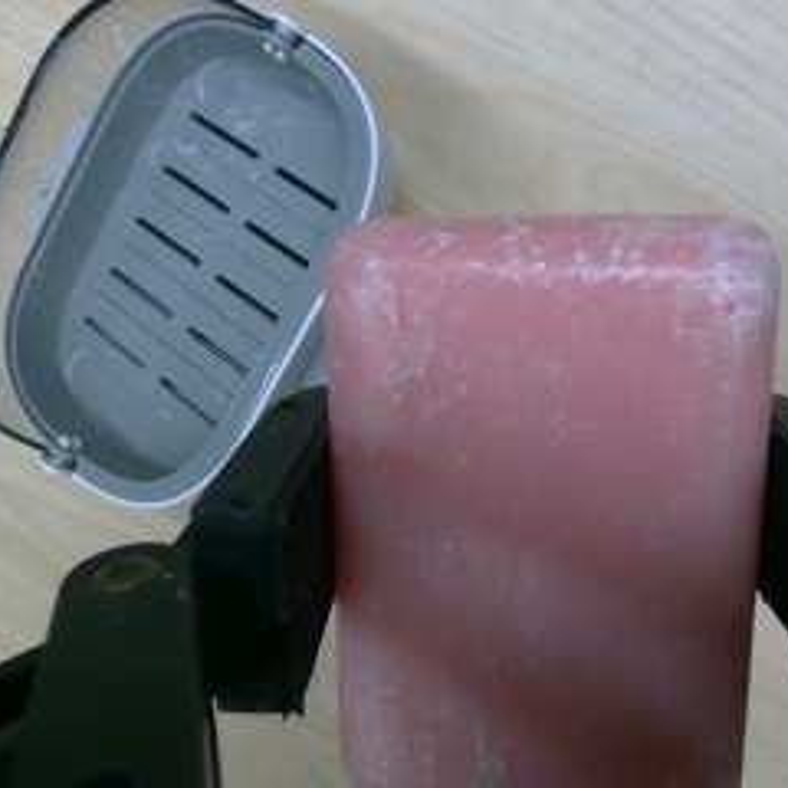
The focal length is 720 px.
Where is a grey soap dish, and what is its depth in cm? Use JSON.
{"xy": [185, 169], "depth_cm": 19.5}
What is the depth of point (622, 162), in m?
0.21
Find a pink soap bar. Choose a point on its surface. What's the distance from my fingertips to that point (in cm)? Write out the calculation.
Where the fingertips would meet: at (534, 435), depth ≈ 11.2 cm
Pink soap bar: at (553, 343), depth ≈ 7.7 cm
Ahead = object depth - fingertip depth = 7.7 - 11.2 = -3.5 cm
Right of the fingertips ≈ -0.1 cm
Down from the fingertips ≈ -1.2 cm
Straight-line distance = √(ahead² + right² + down²) = √((-3.5)² + (-0.1)² + (-1.2)²) = 3.7 cm
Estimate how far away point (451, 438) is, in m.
0.08
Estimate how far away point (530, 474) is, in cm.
8.0
